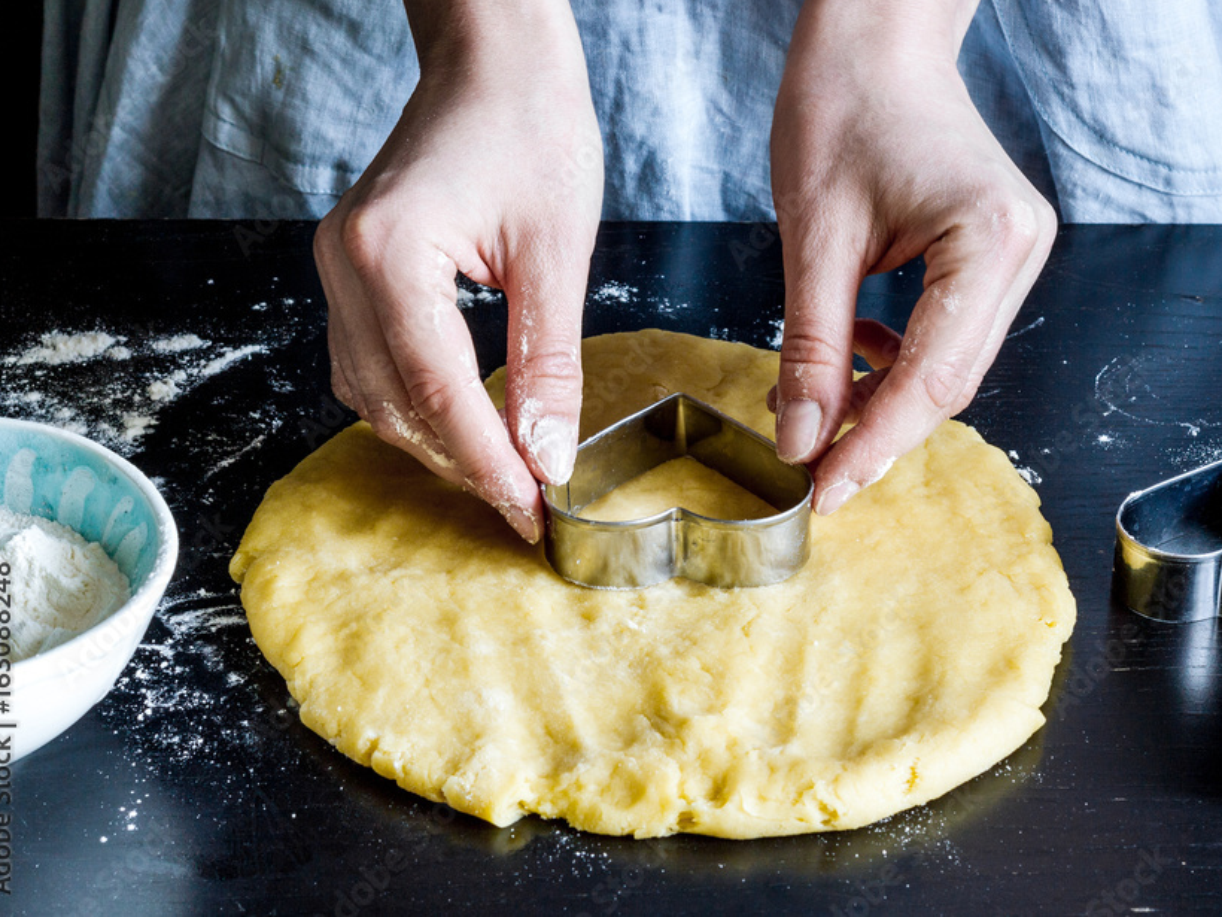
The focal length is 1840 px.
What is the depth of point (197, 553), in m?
0.506
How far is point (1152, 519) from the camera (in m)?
0.503
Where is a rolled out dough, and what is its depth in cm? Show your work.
Pixel: (672, 653)
Endpoints: (249, 618), (1060, 647)
Apparent size = √((1060 - 249)² + (647 - 618)²) = 812 px
Actual size ≈ 20.3 cm
Distance from the camera = focal length · actual size / apparent size = 1840 · 20.3 / 812 = 46.0 cm
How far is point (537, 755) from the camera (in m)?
0.434
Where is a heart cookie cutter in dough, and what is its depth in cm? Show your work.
Pixel: (677, 524)
Endpoints: (549, 509), (808, 503)
Apparent size = √((808 - 549)² + (509 - 503)²) = 259 px
Actual size ≈ 6.7 cm
Distance from the camera = focal length · actual size / apparent size = 1840 · 6.7 / 259 = 47.6 cm
